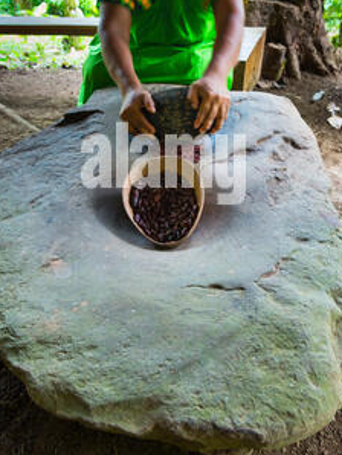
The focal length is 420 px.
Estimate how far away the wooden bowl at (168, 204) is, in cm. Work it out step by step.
Endpoints: (121, 203), (205, 203)
True size ≈ 27.0 cm
Apparent size = 205 − 121 = 84 px
Depth = focal length × true size ÷ apparent size = 420 × 27.0 ÷ 84 = 135.0 cm
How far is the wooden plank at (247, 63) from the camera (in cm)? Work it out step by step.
Endpoints: (256, 27), (244, 91)
True size ≈ 39.3 cm
Apparent size = √((256 − 244)² + (91 − 27)²) = 65 px
Depth = focal length × true size ÷ apparent size = 420 × 39.3 ÷ 65 = 253.9 cm
